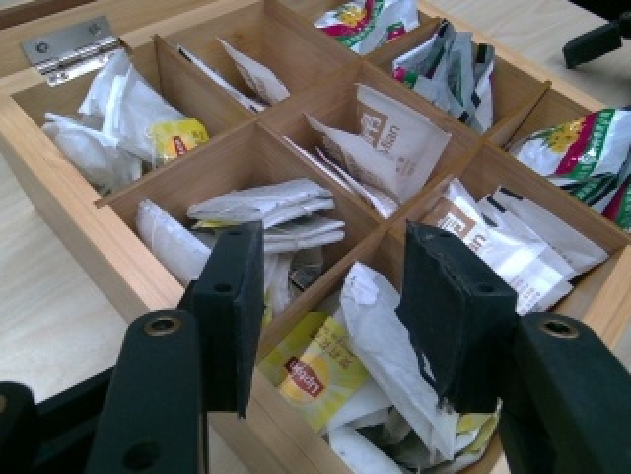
Q1. closest to cam between the spot at pixel (87, 109) and the crumpled white sachet at (389, 346)? If it isn't there, say not visible.
A1. The crumpled white sachet at (389, 346).

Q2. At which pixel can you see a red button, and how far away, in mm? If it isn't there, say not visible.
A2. not visible

Q3. Say which is nearer to the lens: the spot at pixel (221, 222) or the spot at pixel (594, 38).
A3. The spot at pixel (221, 222).

Q4. Any yellow-labelled sachet in view?
A4. Yes.

Q5. What's the camera's distance to the spot at pixel (204, 303)?
A5. Around 74 mm.

